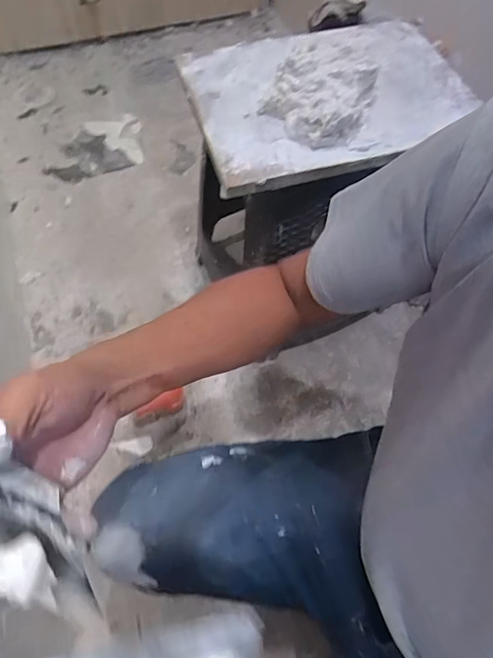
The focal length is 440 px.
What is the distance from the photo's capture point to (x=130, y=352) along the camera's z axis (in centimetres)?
35.7

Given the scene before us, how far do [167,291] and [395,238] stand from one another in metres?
0.775

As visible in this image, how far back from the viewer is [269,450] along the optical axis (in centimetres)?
59.1

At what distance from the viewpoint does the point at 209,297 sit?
417mm

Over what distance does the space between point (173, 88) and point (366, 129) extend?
3.081ft

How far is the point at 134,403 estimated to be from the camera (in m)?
0.352

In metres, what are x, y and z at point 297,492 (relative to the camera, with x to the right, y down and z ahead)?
(0.059, 0.190, 0.518)

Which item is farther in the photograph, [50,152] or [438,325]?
[50,152]

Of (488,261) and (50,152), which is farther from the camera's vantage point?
(50,152)

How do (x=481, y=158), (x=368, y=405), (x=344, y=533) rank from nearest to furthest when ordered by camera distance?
(x=481, y=158) < (x=344, y=533) < (x=368, y=405)

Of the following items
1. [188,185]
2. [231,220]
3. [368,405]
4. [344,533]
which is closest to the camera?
[344,533]

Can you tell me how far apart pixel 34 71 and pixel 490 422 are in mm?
1631

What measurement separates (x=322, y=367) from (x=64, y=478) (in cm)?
71.6

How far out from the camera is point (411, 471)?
0.379m

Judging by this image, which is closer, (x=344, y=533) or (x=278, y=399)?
(x=344, y=533)

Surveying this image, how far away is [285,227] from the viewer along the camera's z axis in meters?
0.664

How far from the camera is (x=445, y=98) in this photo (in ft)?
2.091

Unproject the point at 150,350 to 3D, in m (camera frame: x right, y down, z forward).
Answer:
(-0.080, 0.018, 0.366)

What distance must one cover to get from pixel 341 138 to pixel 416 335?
0.345m

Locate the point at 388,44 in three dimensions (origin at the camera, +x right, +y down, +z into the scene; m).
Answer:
(0.219, -0.437, 0.688)

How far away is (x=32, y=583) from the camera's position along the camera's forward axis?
19.0cm

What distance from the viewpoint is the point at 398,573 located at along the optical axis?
0.394 meters

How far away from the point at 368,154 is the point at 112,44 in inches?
50.00
